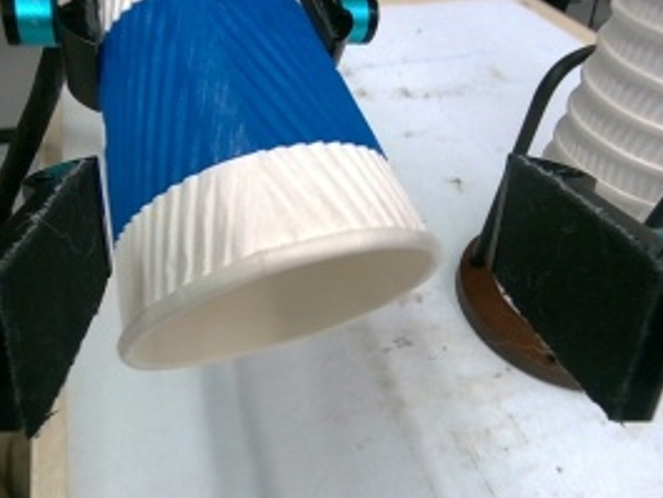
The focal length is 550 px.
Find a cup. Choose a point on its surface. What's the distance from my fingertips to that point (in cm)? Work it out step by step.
Where the fingertips would meet: pixel (300, 251), depth ≈ 11.2 cm
Cup: pixel (273, 238), depth ≈ 9.1 cm
Forward = object depth - fingertip depth = 9.1 - 11.2 = -2.1 cm
Right of the fingertips ≈ -0.6 cm
Down from the fingertips ≈ -0.3 cm
Straight-line distance = sqrt(forward^2 + right^2 + down^2) = sqrt((-2.1)^2 + (-0.6)^2 + (-0.3)^2) = 2.2 cm
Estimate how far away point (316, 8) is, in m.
0.15
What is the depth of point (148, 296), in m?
0.10
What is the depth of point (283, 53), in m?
0.12
